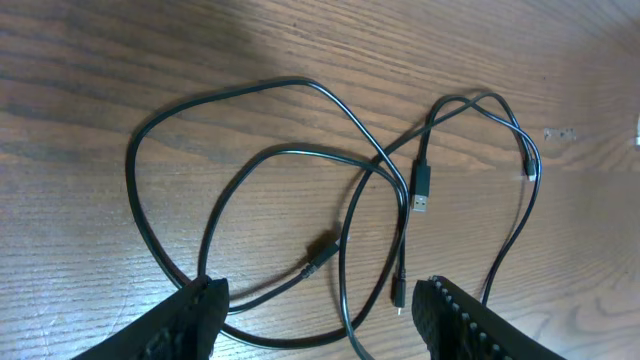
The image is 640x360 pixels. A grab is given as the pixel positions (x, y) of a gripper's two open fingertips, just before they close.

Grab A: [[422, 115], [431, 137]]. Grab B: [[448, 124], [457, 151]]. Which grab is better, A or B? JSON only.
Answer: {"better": "A", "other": "misses"}

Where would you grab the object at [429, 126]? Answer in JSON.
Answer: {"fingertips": [[421, 112], [431, 142]]}

